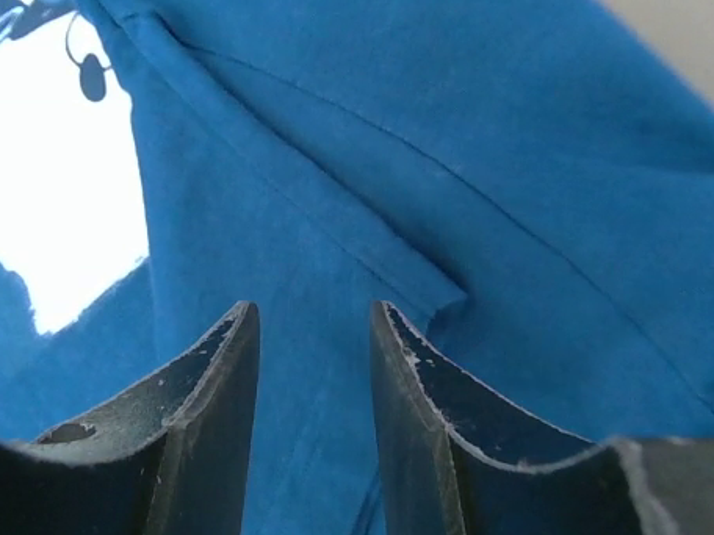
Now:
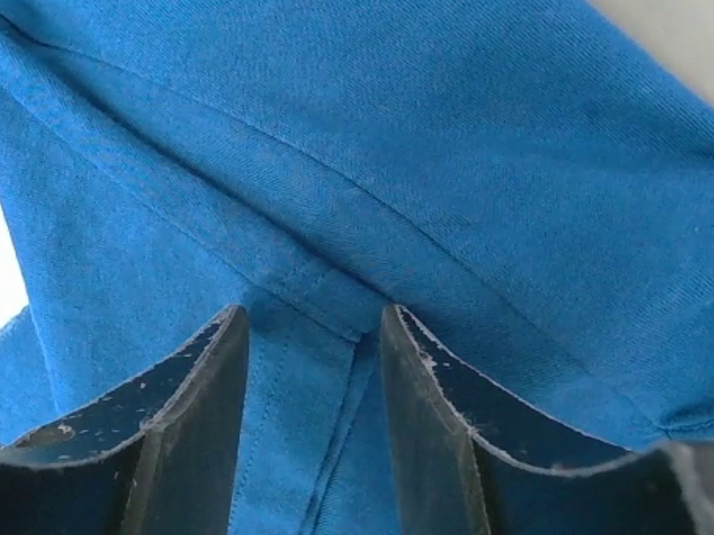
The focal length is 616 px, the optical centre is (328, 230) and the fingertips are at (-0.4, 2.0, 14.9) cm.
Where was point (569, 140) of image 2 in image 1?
[623, 148]
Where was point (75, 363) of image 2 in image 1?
[184, 313]
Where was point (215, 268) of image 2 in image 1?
[315, 236]
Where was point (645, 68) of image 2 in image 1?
[685, 93]
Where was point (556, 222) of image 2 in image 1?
[617, 207]
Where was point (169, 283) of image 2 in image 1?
[273, 247]
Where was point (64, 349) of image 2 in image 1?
[176, 299]
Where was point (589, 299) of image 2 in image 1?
[648, 267]
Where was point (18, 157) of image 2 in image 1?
[162, 127]
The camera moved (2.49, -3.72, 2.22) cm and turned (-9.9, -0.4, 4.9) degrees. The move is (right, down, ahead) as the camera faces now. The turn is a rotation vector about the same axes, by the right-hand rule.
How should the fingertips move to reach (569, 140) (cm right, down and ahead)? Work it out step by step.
Same point in image 1: (623, 148)
Lens distortion: small
Without the rotation = (623, 148) rotated by (9.9, 0.4, -4.9) degrees = (628, 9)
Shift in y = 9 − 140 = -131 px
Pixels from centre = 9 − 230 = -221 px
Depth = (focal length × move down − pixels from centre × move ahead) ÷ shift = (616 × (-3.72) − (-221) × 2.22) ÷ (-131) = (-2291.52 − (-490.62)) ÷ (-131) = -1800.9 ÷ (-131) = 13.7 cm
Right of the camera = (x − centre x) × depth ÷ focal length = (569 − 328) × 13.7 ÷ 616 = 5.4 cm
Down from the camera = (y − centre y) × depth ÷ focal length = (140 − 230) × 13.7 ÷ 616 = -2.0 cm
Offset = (right, down, depth) − fingertips = (5.4, -2.0, 13.7) − (-0.4, 2.0, 14.9) = (5.8, -4.0, -1.2) cm
If I closed now, would that point be between the fingertips? no
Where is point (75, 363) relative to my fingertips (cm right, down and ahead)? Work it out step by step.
Same point in image 1: (184, 313)
Lens distortion: small
Without the rotation = (184, 313) rotated by (9.9, 0.4, -4.9) degrees = (193, 218)
Shift in y = 218 − 363 = -145 px
Pixels from centre = 218 − 230 = -12 px
Depth = (focal length × move down − pixels from centre × move ahead) ÷ shift = (616 × (-3.72) − (-12) × 2.22) ÷ (-145) = (-2291.52 − (-26.64)) ÷ (-145) = -2264.88 ÷ (-145) = 15.6 cm
Right of the camera = (x − centre x) × depth ÷ focal length = (75 − 328) × 15.6 ÷ 616 = -6.4 cm
Down from the camera = (y − centre y) × depth ÷ focal length = (363 − 230) × 15.6 ÷ 616 = 3.4 cm
Offset = (right, down, depth) − fingertips = (-6.4, 3.4, 15.6) − (-0.4, 2.0, 14.9) = (-6.0, 1.4, 0.7) cm
If I closed now, would that point be between the fingertips? no
